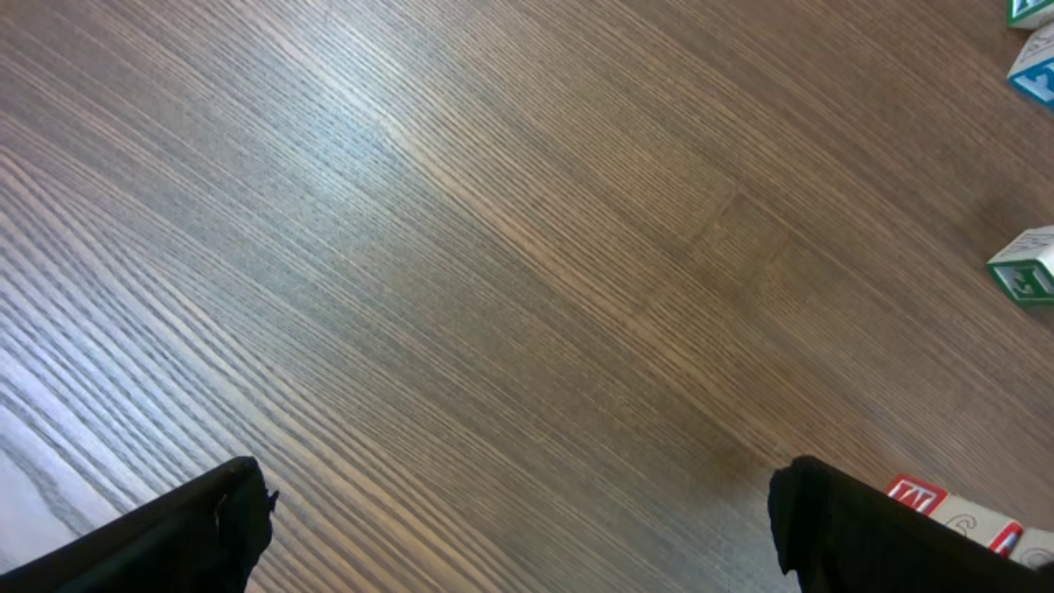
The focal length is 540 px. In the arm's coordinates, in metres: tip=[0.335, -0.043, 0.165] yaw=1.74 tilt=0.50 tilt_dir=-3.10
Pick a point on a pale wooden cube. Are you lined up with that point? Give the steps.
Pale wooden cube: at (1023, 264)
Spot straight below the gripper: (502, 377)
Offset right in the picture ≈ 0.265 m
Offset up in the picture ≈ 0.061 m
Picture right, in the arm's axes = (cos(yaw), sin(yaw)) = (cos(1.74), sin(1.74)) = (-0.168, 0.986)
Picture up, in the arm's axes = (-sin(yaw), cos(yaw)) = (-0.986, -0.168)
Move = offset right × picture right + offset up × picture up = 0.265 × (-0.168, 0.986) + 0.061 × (-0.986, -0.168) = (-0.105, 0.251) m
New position = tip + move = (0.335, -0.043) + (-0.105, 0.251) = (0.230, 0.208) m
Distance to move = √((-0.105)² + 0.251²) = 0.272 m
Lined up (within 0.02 m)? 0.272 ≥ 0.02, so no
